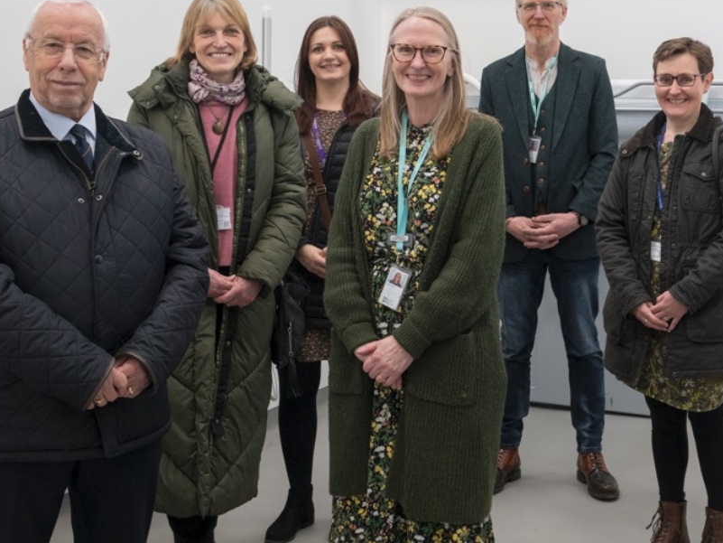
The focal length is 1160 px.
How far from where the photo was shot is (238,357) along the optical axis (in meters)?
2.87

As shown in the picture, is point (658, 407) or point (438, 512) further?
point (658, 407)

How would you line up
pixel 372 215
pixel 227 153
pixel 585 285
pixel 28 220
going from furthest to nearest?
pixel 585 285
pixel 227 153
pixel 372 215
pixel 28 220

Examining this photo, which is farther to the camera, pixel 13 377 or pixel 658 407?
pixel 658 407

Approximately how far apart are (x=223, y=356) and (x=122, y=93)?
4.20 ft

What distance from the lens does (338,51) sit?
3.21 m

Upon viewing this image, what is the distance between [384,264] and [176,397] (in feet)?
2.23

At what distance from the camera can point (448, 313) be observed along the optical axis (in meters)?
2.29

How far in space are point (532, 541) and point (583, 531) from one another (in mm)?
191

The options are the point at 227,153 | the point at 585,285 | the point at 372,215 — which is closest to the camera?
the point at 372,215

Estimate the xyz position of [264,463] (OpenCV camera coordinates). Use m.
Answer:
(-0.35, 0.69, 4.17)

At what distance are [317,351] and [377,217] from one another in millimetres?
883

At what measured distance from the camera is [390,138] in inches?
95.4

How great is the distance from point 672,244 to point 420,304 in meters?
0.97

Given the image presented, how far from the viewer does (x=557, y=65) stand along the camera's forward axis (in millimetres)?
3850

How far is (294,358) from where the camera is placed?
3.12 m

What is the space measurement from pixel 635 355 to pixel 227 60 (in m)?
1.29

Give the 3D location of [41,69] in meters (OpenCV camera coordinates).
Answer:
(-0.59, -0.37, 2.13)

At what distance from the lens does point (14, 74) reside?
3323 millimetres

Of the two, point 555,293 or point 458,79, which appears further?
point 555,293

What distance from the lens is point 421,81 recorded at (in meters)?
2.37

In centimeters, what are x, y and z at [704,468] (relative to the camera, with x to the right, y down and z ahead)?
(90, 52, 305)

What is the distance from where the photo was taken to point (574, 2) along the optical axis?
525 centimetres
